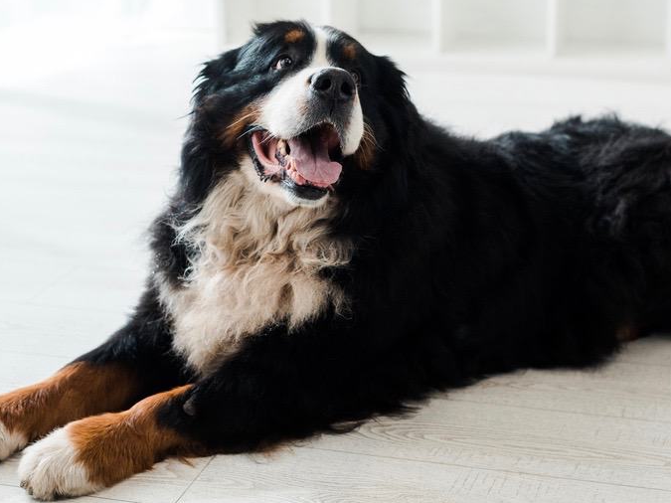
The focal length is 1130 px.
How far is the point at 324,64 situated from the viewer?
2.18 m

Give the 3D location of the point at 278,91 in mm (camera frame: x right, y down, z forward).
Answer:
(-107, -303, 2146)

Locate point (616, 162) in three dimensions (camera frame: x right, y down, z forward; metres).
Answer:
(0.67, -0.21, 2.67)

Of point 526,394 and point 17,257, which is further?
point 17,257

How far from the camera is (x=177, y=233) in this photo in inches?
91.6

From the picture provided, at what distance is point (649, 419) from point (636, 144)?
724mm

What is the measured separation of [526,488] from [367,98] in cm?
80

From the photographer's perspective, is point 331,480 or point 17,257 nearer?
point 331,480

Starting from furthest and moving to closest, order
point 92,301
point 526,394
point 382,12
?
point 382,12, point 92,301, point 526,394

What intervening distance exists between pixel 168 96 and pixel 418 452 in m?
3.30

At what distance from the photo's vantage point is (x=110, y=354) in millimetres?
2289

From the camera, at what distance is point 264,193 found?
7.22 ft

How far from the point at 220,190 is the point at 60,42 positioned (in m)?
4.02

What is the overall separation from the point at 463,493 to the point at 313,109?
0.75 m

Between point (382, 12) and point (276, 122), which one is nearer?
point (276, 122)

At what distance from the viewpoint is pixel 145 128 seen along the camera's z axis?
15.2ft

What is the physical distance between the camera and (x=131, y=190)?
384 centimetres

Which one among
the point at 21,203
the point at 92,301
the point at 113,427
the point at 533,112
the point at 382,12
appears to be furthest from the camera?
the point at 382,12

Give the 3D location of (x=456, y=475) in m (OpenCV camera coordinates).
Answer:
(0.22, 0.42, 2.09)

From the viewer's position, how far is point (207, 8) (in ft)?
22.0

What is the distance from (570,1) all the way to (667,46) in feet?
2.46

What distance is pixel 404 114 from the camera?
89.1 inches

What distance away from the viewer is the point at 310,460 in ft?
7.00
